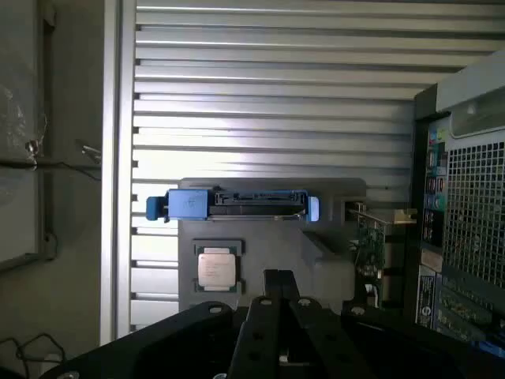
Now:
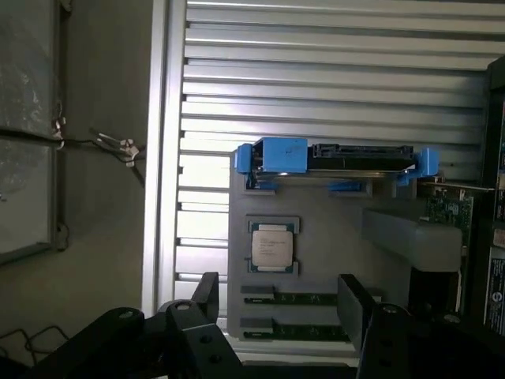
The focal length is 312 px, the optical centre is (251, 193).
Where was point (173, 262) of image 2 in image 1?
[129, 284]
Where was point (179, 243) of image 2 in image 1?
[135, 265]
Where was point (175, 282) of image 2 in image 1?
[131, 302]
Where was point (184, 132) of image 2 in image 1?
[136, 162]
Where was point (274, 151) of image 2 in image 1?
[179, 202]
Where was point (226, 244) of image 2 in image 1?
[176, 265]
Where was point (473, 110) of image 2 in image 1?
[404, 136]
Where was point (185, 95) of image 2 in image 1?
[137, 128]
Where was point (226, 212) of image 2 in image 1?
[176, 236]
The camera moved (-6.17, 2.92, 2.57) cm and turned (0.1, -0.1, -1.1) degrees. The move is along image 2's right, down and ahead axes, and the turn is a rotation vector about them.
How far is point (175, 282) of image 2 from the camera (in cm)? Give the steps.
Same point in image 1: (131, 302)
Lens distortion: small
With the camera's turn undone = (131, 302) rotated by (-0.1, 0.1, 1.1) degrees = (129, 300)
Shift in x = 129 - 175 = -46 px
Pixels from centre = 129 - 251 = -122 px
Depth = (focal length · move right - pixels from centre · move ahead) / shift = (312 · (-6.17) - (-122) · 2.57) / (-46) = (-1925.04 - (-313.54)) / (-46) = -1611.5 / (-46) = 35.0 cm
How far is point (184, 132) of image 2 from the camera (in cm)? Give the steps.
Same point in image 1: (136, 162)
Lens distortion: small
With the camera's turn undone = (136, 162) rotated by (-0.1, 0.1, 1.1) degrees = (137, 160)
Shift in x = 137 - 184 = -47 px
Pixels from centre = 137 - 251 = -114 px
Depth = (focal length · move right - pixels from centre · move ahead) / shift = (312 · (-6.17) - (-114) · 2.57) / (-47) = (-1925.04 - (-292.98)) / (-47) = -1632.06 / (-47) = 34.7 cm
